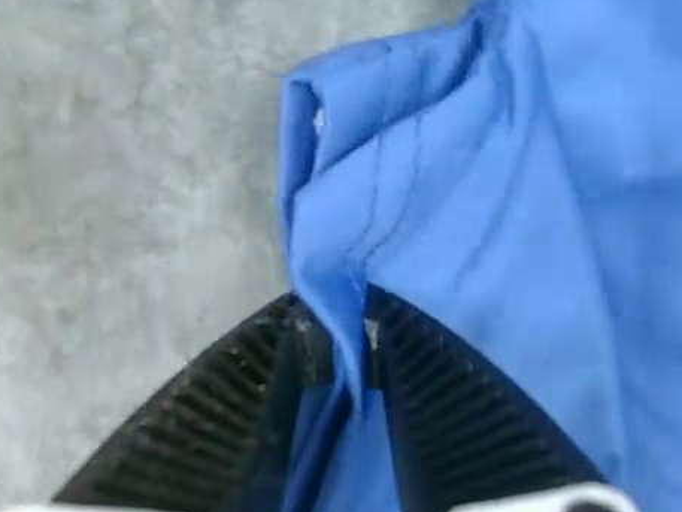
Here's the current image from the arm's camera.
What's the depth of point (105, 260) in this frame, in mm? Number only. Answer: 153
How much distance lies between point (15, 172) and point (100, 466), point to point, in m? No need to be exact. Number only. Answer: 0.08
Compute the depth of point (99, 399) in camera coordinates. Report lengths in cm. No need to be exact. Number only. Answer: 17
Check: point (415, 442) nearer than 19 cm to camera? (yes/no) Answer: Yes.
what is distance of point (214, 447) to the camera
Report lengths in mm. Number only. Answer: 94
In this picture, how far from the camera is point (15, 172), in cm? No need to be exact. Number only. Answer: 14
